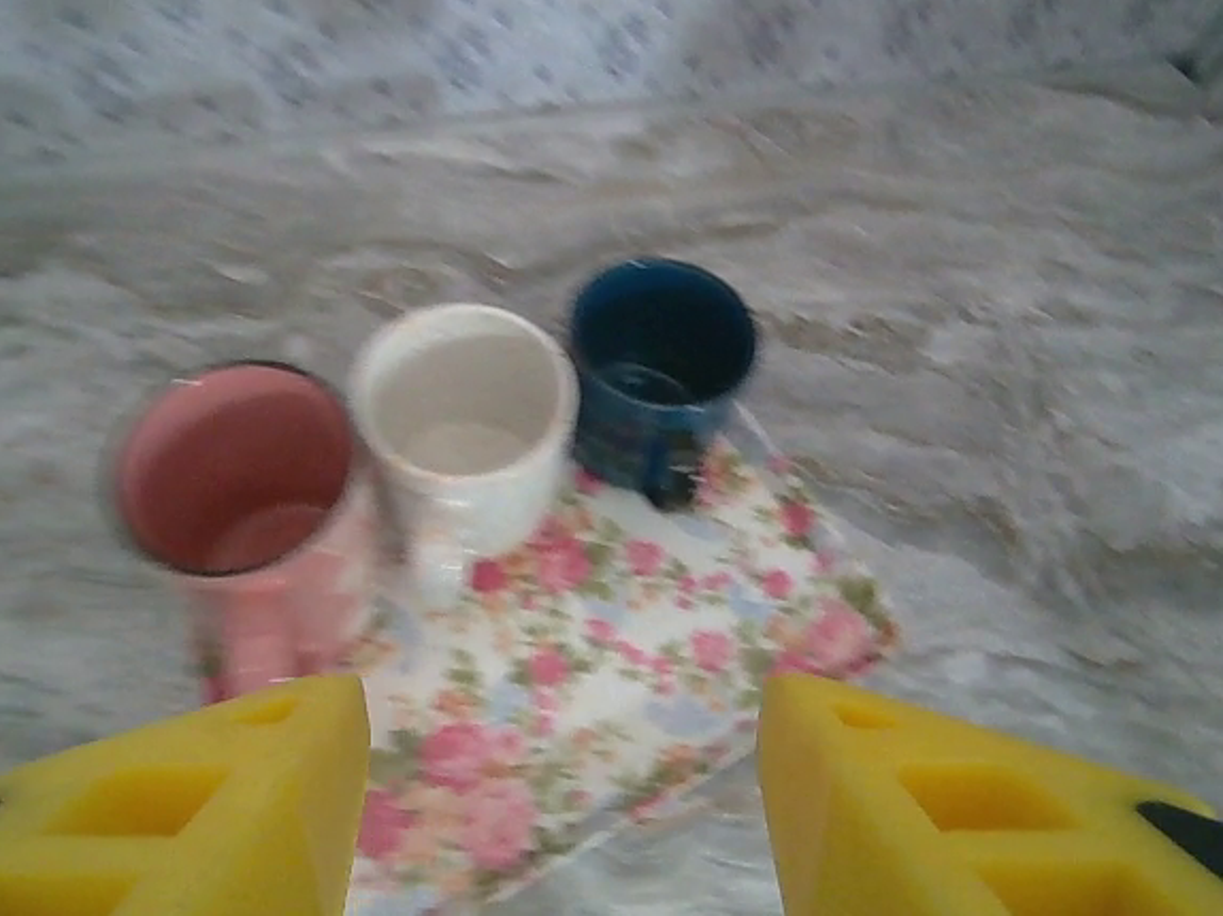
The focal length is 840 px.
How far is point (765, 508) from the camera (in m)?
0.432
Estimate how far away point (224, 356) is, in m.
0.461
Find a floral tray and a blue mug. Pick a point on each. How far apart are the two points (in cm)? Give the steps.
Floral tray: pixel (586, 687), depth ~ 37.3 cm
Blue mug: pixel (661, 331), depth ~ 42.6 cm
Offset in the image plane ~ 16.8 cm
Depth offset = 42.6 - 37.3 = 5.3 cm
Distance = sqrt(offset in the image plane**2 + depth offset**2) = sqrt(16.8**2 + 5.3**2) = 17.6 cm
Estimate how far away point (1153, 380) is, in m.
0.505
